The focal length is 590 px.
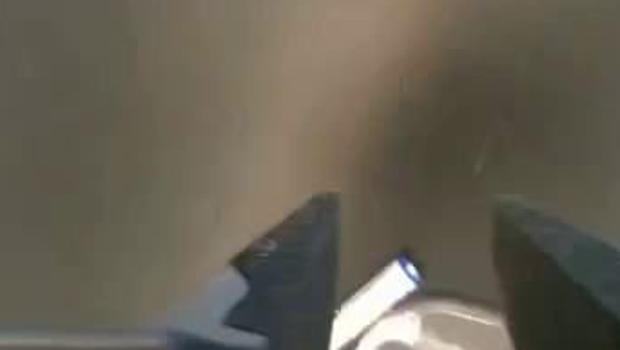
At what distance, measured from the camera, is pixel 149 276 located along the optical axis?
22.8 centimetres

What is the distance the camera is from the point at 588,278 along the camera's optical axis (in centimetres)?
7.1

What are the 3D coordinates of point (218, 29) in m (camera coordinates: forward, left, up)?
(0.205, 0.032, 0.051)

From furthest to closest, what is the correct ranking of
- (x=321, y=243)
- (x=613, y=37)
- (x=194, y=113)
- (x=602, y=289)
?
(x=194, y=113) → (x=613, y=37) → (x=321, y=243) → (x=602, y=289)

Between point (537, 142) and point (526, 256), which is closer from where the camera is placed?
point (526, 256)

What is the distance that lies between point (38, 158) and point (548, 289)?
205 mm

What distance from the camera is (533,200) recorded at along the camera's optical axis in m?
0.191

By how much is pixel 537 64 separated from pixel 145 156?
141 mm

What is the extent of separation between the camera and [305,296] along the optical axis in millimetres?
77

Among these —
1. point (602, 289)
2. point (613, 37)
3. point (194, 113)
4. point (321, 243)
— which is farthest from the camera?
point (194, 113)

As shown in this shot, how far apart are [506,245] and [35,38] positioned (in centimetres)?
19.5

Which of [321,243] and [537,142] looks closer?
[321,243]

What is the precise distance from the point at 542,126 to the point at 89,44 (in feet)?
0.534

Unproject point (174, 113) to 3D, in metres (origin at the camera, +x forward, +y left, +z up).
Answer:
(0.214, 0.048, 0.023)

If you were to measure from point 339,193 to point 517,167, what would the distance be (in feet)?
0.198

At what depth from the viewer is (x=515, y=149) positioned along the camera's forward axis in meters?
0.189

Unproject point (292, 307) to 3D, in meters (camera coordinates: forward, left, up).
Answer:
(0.071, 0.002, -0.015)

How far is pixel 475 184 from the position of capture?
0.636ft

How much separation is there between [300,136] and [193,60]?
0.047 metres

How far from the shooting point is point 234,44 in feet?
0.670

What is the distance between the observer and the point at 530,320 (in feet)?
0.286

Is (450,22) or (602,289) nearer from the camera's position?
(602,289)

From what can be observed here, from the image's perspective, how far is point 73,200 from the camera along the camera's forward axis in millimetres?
230
